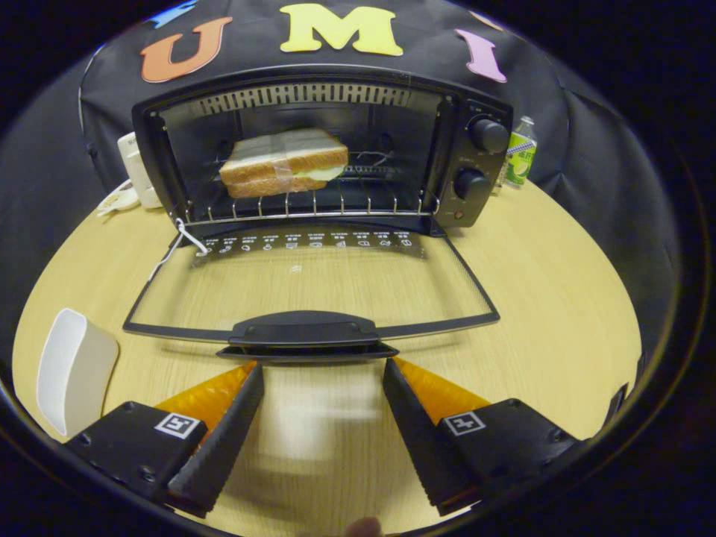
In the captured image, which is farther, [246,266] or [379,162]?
[379,162]

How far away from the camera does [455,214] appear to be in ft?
0.759

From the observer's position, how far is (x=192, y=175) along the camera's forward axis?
18.4cm

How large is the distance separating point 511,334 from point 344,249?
7.36 inches

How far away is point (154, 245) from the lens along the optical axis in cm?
22.1

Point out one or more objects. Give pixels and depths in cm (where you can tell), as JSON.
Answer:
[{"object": "green bottle", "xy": [520, 153]}, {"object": "wire rack", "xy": [316, 209]}, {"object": "white appliance", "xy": [136, 170], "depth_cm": 19.6}, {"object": "wrapped sandwich", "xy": [284, 162], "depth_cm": 15.9}, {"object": "round wooden table", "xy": [555, 313]}, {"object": "black toaster oven", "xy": [476, 160], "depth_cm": 17.9}]

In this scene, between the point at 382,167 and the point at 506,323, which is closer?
the point at 506,323

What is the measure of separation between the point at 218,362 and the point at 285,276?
10.2 cm

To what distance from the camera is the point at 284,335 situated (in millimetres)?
121

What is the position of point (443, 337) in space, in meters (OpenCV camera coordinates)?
(0.069, 0.061, 0.174)

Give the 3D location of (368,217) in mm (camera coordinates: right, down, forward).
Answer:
(11, -57, 230)

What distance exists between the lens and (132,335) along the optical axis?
0.133 meters

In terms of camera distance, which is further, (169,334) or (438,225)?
(438,225)

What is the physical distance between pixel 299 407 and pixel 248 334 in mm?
63

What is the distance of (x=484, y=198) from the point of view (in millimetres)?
207

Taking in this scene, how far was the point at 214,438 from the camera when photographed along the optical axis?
0.054 meters

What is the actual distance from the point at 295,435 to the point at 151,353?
13.8 cm

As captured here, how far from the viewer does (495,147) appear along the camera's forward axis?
0.515 feet
